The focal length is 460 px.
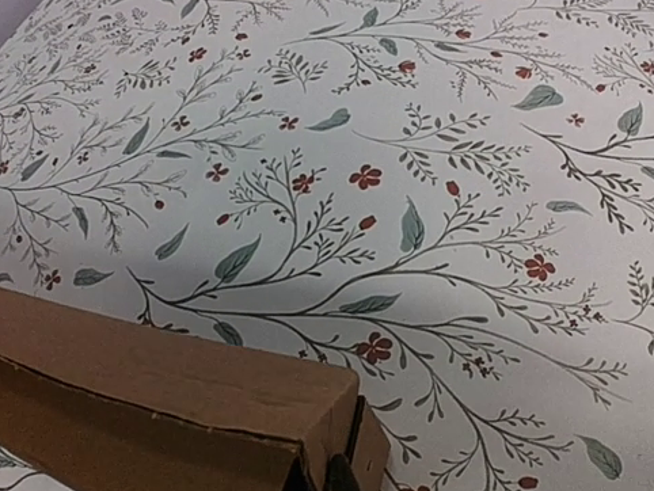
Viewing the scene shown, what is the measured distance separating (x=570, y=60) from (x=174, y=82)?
29.3 centimetres

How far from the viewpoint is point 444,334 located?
0.670ft

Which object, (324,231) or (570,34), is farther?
(570,34)

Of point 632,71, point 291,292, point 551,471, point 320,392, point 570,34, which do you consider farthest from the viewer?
point 570,34

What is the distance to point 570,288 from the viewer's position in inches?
7.86

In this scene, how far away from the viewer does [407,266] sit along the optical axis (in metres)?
0.223

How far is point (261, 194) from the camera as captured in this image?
0.263 metres

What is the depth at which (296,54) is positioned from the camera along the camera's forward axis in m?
0.318

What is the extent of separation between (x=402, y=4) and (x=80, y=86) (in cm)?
29.5

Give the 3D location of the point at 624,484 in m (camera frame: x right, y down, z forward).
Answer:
(0.128, 0.103, 0.153)

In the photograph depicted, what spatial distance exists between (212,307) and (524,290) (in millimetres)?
156

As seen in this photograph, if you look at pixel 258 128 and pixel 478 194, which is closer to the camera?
pixel 478 194

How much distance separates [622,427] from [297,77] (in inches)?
11.16

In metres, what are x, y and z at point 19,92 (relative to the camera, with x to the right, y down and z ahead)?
(-0.331, -0.164, 0.404)

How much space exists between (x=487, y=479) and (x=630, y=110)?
0.228 metres

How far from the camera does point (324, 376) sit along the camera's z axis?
110 mm

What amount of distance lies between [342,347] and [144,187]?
0.171 m

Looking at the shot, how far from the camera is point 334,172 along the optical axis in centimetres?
25.9

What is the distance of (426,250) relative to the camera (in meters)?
0.225

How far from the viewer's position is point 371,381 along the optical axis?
20.1 cm

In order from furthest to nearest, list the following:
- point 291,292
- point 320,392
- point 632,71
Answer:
point 632,71 → point 291,292 → point 320,392

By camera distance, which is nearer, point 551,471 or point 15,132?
point 551,471

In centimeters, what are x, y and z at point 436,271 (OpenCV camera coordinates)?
(5.3, 1.3, 21.9)
